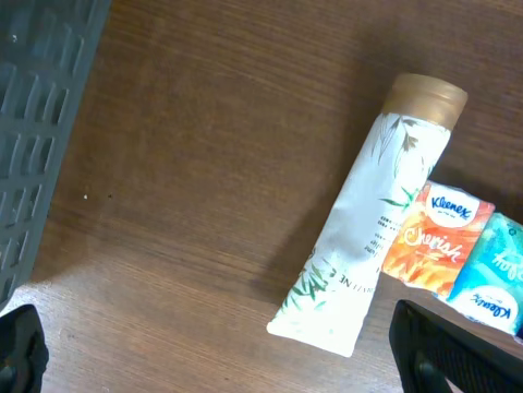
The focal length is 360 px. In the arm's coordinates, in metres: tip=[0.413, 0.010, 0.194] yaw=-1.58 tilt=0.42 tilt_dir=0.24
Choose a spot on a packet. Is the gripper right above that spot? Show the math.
Packet: pixel (449, 217)
Where the gripper would land: (244, 226)
Offset right in the picture ≈ 0.149 m
Offset up in the picture ≈ 0.013 m
Picture right, in the arm's axes = (cos(yaw), sin(yaw)) = (cos(-1.58), sin(-1.58)) = (-0.009, -1.000)
Picture up, in the arm's axes = (-sin(yaw), cos(yaw)) = (1.000, -0.009)
Move = offset right × picture right + offset up × picture up = 0.149 × (-0.009, -1.000) + 0.013 × (1.000, -0.009) = (0.012, -0.149) m
Target = tip + move = (0.413, 0.010) + (0.012, -0.149) = (0.425, -0.139) m
Length of the move = √(0.012² + (-0.149)²) = 0.149 m
Lined up (within 0.02 m)? 0.149 ≥ 0.02, so no
